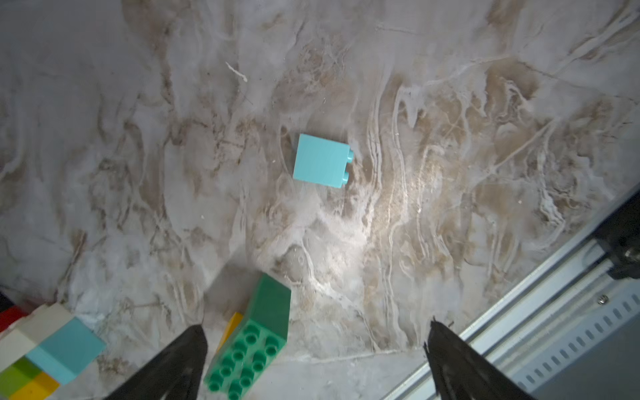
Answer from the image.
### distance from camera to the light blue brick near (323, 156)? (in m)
0.169 m

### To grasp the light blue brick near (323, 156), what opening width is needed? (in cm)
3.8 cm

